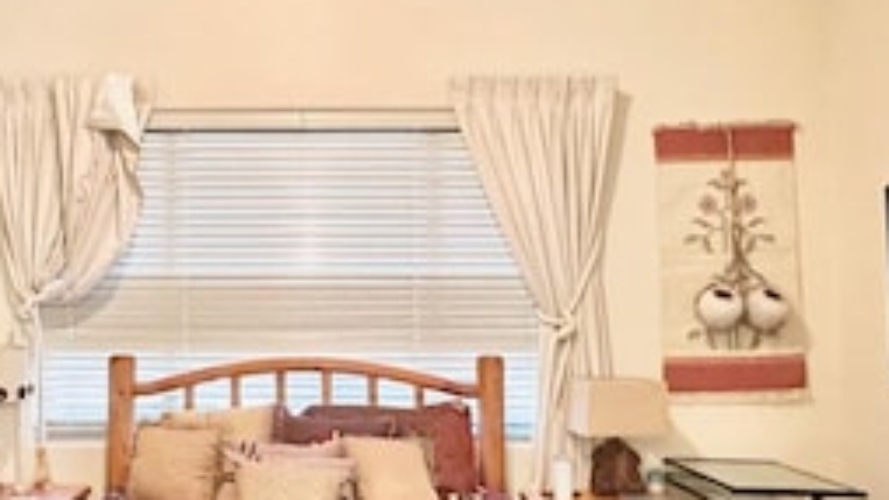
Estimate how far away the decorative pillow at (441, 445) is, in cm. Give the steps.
Opposite edges: (442, 401), (442, 495)
Actual size ~ 33.9 cm
Apparent size = 495 - 401 = 94 px
Focal length ~ 920 px
Distance = focal length * actual size / apparent size = 920 * 33.9 / 94 = 331.8 cm
